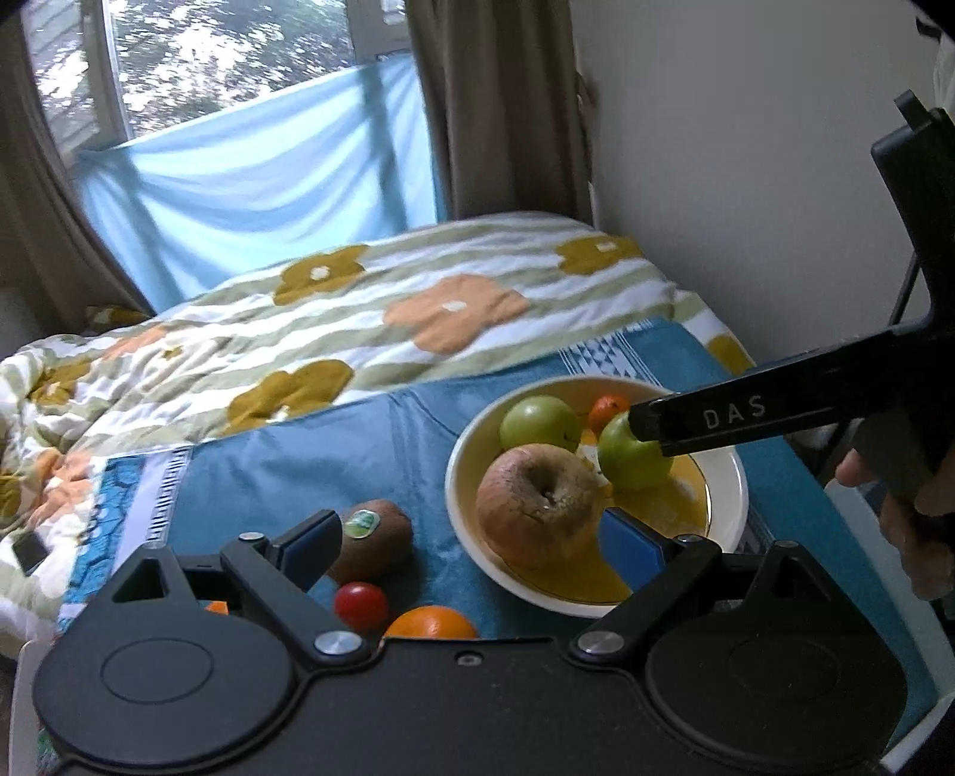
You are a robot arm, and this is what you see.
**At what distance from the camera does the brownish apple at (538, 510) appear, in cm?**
It's roughly 22.8 centimetres from the lens.

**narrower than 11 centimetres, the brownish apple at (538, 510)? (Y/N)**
Y.

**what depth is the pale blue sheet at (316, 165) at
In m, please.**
It's about 1.309 metres away.

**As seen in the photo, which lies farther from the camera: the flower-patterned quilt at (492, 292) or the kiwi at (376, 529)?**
The flower-patterned quilt is the farther one.

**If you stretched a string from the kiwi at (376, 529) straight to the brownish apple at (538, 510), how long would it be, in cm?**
It's about 10.4 centimetres.

